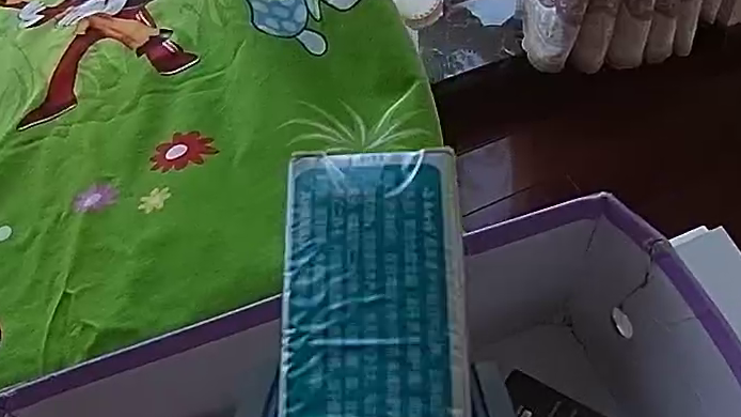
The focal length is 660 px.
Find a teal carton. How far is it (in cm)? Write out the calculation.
Position in the image: (372, 355)
Opposite edges: (281, 350), (467, 350)
Apparent size = 467 - 281 = 186 px
Real size ≈ 3.0 cm
Depth = focal length × real size / apparent size = 660 × 3.0 / 186 = 10.6 cm
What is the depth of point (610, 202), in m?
0.278
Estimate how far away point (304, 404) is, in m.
0.099
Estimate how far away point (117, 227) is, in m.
0.302
